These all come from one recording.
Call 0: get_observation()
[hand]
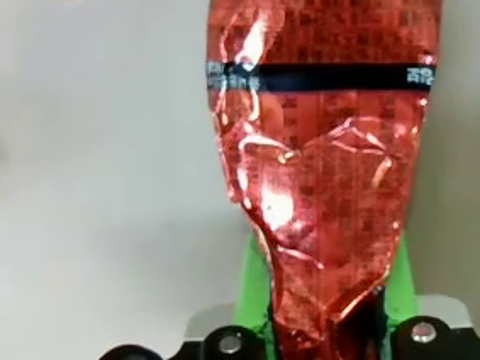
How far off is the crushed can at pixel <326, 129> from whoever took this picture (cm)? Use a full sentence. The camera sees the crushed can at pixel <326, 129> at a depth of 11.7 centimeters.
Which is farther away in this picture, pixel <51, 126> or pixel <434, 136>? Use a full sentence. Of pixel <51, 126> and pixel <434, 136>, the more remote from the camera is pixel <51, 126>.
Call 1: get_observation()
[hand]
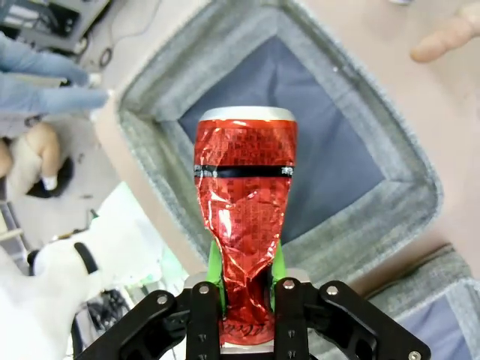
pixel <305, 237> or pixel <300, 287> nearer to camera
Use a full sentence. Between pixel <300, 287> and pixel <305, 237>, the nearer to the camera turns out to be pixel <300, 287>.
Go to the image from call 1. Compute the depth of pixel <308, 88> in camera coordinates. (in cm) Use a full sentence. The camera sees pixel <308, 88> at a depth of 28.0 centimeters.
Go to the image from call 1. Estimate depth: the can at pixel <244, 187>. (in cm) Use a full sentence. The camera sees the can at pixel <244, 187> at a depth of 11.8 centimeters.
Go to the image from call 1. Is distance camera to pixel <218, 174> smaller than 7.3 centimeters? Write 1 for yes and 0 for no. 0
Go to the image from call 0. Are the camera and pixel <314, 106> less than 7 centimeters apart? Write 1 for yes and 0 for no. 0
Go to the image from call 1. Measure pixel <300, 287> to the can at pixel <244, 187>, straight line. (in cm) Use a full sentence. Measured in 3D, the distance from pixel <300, 287> to the can at pixel <244, 187> is 4.8 centimeters.
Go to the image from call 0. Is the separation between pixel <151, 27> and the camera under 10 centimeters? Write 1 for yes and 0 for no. 0
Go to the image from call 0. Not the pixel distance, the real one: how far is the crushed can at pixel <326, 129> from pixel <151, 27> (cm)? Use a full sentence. Going straight from the crushed can at pixel <326, 129> to pixel <151, 27> covers 8.0 centimeters.
